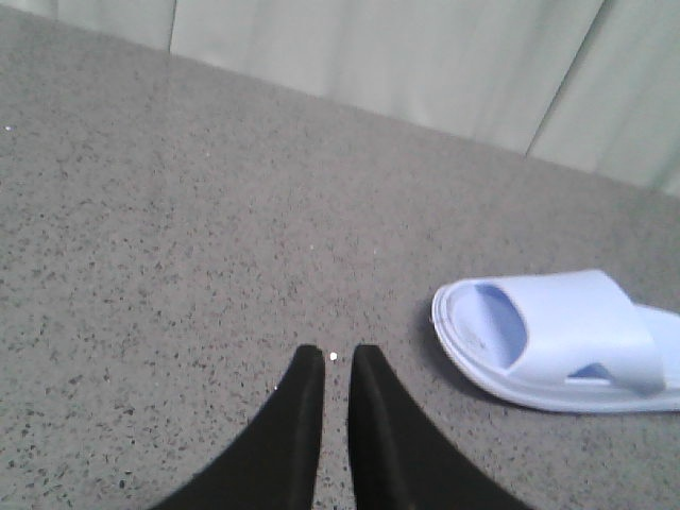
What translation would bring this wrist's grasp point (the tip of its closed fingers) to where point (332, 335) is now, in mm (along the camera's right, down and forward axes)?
(-5, 29, 206)

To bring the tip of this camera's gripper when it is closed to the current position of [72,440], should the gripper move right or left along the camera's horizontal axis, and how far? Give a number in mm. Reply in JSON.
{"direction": "left", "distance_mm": 117}

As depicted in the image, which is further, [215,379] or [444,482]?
[215,379]

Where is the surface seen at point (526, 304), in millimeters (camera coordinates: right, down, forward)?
(114, 43, 323)

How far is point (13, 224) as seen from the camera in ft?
1.041

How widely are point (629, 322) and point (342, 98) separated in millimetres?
405

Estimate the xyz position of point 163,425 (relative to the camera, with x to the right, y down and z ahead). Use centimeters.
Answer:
(-8.4, 9.0, 24.9)

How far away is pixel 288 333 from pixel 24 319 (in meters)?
0.138

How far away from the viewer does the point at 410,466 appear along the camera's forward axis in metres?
0.070

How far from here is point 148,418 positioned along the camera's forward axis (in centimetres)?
24.9

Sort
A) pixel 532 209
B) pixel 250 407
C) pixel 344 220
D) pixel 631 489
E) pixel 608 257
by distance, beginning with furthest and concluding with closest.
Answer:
pixel 532 209, pixel 608 257, pixel 344 220, pixel 631 489, pixel 250 407

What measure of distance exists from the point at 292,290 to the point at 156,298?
0.276 ft

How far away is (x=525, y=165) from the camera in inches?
24.46

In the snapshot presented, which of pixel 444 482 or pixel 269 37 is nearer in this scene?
pixel 444 482

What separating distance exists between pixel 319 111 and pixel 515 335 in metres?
0.347

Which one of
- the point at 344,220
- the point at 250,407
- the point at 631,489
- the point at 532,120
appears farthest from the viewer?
the point at 532,120

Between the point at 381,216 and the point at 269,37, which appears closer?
the point at 381,216

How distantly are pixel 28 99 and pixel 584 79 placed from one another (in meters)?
0.554

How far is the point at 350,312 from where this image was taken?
13.48 inches

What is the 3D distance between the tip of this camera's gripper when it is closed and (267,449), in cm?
4.5

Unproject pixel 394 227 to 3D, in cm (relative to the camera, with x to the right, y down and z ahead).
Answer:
(4.5, -0.5, 43.7)

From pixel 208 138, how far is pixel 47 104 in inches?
5.04

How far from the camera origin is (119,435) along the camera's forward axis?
239mm

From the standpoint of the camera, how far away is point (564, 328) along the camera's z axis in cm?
30.4

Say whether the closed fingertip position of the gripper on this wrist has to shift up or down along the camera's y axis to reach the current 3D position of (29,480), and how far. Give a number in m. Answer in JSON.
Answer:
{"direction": "down", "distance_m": 0.067}

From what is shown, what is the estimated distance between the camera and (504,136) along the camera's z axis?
0.637 meters

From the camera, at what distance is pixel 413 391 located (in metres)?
0.306
